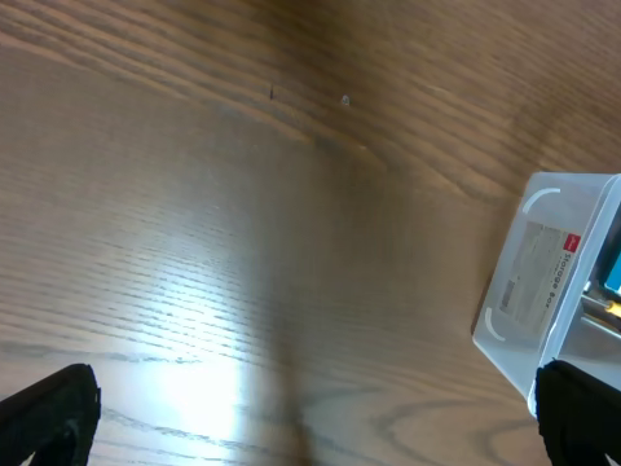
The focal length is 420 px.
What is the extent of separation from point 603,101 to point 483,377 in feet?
0.887

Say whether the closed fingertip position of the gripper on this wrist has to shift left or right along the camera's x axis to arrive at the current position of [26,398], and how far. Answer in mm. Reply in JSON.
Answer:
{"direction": "left", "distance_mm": 55}

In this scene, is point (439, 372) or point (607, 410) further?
point (439, 372)

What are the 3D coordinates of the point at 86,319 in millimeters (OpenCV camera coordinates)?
(-160, 62, 308)

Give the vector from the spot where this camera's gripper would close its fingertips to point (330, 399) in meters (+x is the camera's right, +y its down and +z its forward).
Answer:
(0.013, 0.110, 0.266)

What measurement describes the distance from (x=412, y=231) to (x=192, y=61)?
0.671ft

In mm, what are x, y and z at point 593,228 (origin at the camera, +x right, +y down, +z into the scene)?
(185, -3, 262)

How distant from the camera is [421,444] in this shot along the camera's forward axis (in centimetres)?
39.2

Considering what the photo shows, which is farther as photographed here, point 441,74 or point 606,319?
point 606,319

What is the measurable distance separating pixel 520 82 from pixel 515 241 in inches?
5.13

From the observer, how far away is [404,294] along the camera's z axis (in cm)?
35.2

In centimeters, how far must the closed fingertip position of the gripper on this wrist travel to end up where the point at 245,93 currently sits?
24.2

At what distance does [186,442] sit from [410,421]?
197mm

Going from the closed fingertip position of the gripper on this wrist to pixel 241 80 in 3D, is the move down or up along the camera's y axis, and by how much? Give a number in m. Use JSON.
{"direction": "up", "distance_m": 0.138}

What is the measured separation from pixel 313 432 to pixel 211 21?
0.332m

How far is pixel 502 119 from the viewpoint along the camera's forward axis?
0.333 metres

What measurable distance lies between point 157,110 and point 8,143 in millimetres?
92

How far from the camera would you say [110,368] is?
0.319 meters

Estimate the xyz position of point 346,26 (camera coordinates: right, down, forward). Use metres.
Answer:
(0.026, -0.146, 0.295)

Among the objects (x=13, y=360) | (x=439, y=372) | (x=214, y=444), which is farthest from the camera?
(x=439, y=372)

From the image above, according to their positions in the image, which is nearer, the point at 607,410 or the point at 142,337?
the point at 607,410

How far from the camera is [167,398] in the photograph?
333mm

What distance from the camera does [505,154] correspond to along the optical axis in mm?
341

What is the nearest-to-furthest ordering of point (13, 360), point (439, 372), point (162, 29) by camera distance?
1. point (162, 29)
2. point (13, 360)
3. point (439, 372)

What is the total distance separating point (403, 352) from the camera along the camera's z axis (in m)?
0.364

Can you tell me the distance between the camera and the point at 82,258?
0.978ft

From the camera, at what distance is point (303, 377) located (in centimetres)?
35.1
